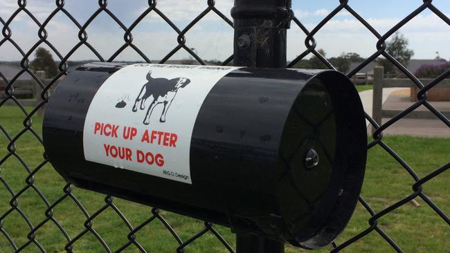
The white label on dispenser @ (148, 117) — how wide is it in reality?
A: 36 centimetres
B: 12 centimetres
C: 7 centimetres
D: 21 centimetres
=> B
How far off is the dog waste bag dispenser @ (214, 143) from whoever took this picture?
A: 65 centimetres
B: 139 centimetres
=> A
Need depth of the white label on dispenser @ (148, 117) from the camera.
A: 18 centimetres
B: 28 centimetres
C: 66 centimetres
D: 43 centimetres
=> C
